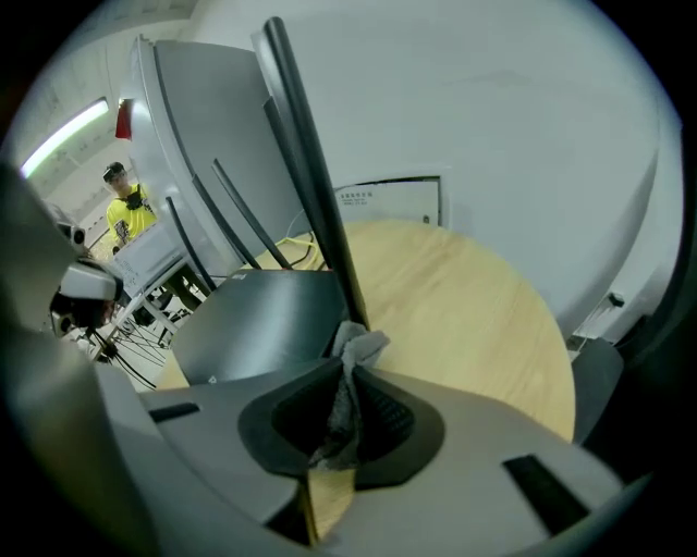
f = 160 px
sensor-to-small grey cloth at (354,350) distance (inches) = 4.5
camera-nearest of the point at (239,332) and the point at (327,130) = point at (239,332)
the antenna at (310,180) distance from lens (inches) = 2.4
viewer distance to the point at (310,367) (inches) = 3.5
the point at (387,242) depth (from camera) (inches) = 11.4
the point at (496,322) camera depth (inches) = 4.8
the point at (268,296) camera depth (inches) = 7.0
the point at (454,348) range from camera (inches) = 4.7
